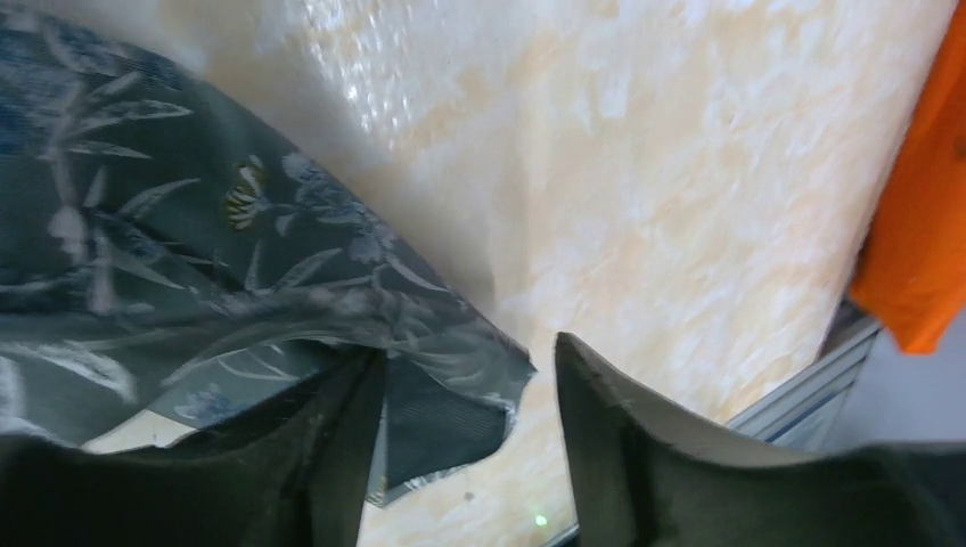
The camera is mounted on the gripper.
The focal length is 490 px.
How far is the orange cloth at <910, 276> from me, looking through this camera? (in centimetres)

about 28.2 centimeters

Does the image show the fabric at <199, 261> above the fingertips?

yes

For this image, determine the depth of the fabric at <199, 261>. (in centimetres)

about 9.5 centimeters

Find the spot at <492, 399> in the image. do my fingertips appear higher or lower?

higher

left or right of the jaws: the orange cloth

right

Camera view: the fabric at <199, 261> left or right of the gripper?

left

